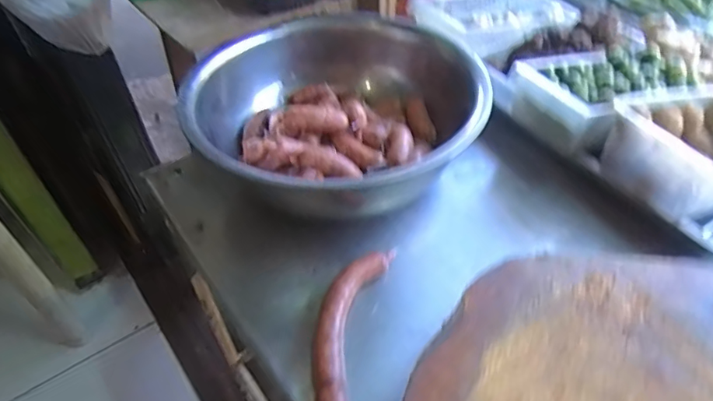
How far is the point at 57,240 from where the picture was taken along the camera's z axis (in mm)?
1297

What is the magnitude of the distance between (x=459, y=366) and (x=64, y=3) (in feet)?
2.782

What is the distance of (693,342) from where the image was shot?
41.6 centimetres

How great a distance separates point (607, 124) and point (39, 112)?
107.9 cm

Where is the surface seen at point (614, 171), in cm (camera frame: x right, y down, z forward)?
(32.1, -3.5, 61.9)

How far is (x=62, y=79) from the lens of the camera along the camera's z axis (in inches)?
40.61

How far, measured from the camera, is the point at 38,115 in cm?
109.1

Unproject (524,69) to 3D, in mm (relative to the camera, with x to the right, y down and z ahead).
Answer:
(224, -173, 672)

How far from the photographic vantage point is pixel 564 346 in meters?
0.414

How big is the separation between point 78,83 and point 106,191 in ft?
1.030

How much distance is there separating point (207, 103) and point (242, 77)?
0.214ft

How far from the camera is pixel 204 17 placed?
742 mm

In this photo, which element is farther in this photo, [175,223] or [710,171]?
[175,223]

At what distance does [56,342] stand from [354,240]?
40.93 inches

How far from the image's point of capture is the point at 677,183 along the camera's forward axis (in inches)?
22.11

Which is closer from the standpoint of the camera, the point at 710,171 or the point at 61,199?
the point at 710,171

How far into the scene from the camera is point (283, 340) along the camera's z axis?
0.528 metres

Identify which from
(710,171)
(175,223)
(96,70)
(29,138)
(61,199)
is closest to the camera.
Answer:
(710,171)

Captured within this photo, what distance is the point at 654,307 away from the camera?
439 mm

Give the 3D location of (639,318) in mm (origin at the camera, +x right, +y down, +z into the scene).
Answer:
(249, 103, 433)

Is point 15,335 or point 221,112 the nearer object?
point 221,112

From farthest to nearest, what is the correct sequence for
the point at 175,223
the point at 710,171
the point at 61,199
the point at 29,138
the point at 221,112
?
the point at 61,199
the point at 29,138
the point at 221,112
the point at 175,223
the point at 710,171

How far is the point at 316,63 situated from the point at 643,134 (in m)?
0.449
